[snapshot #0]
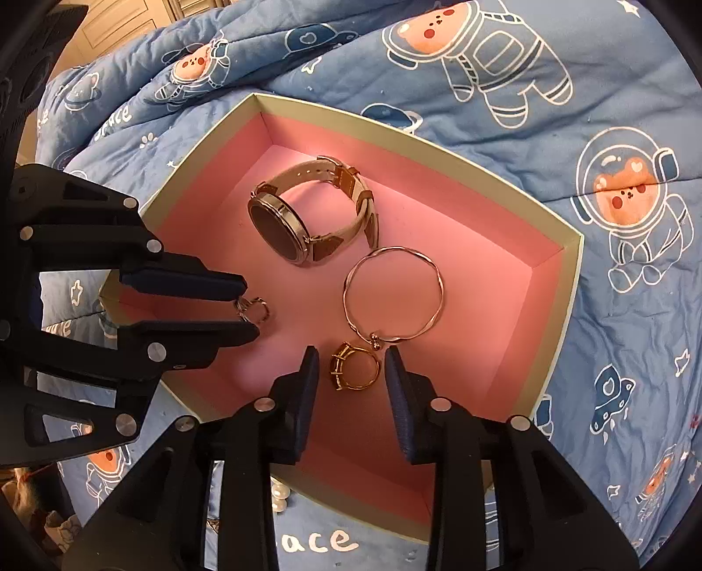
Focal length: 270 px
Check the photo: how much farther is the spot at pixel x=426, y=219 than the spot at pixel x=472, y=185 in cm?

3.3

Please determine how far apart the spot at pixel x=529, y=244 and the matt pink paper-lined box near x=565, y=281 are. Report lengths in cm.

3.6

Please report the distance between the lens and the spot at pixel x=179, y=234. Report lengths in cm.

13.7

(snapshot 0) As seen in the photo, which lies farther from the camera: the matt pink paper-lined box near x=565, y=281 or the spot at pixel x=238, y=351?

spot at pixel x=238, y=351

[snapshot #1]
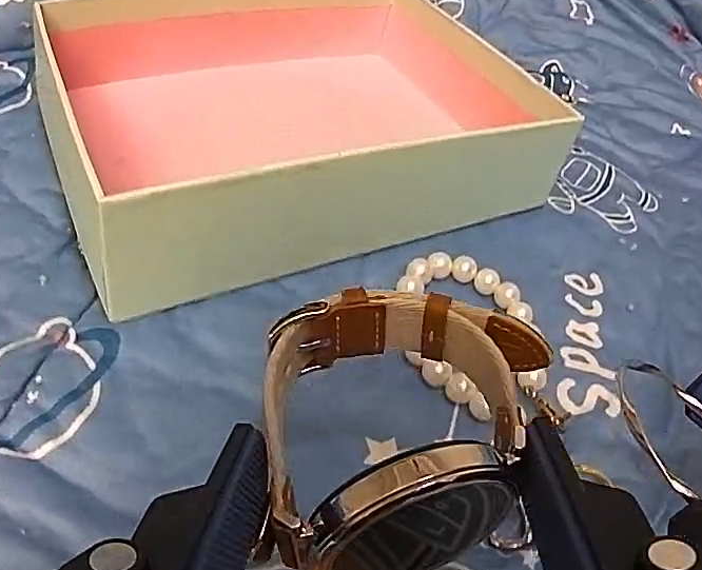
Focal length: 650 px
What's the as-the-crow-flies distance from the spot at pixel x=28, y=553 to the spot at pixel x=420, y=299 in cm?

11.1

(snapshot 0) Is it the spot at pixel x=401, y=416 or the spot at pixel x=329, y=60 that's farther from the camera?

spot at pixel x=329, y=60

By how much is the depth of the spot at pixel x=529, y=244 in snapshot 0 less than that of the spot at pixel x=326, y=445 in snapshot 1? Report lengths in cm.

5.6

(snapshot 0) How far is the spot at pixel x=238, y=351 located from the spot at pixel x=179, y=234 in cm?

7.9

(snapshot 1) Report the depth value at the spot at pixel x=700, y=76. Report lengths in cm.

45.9

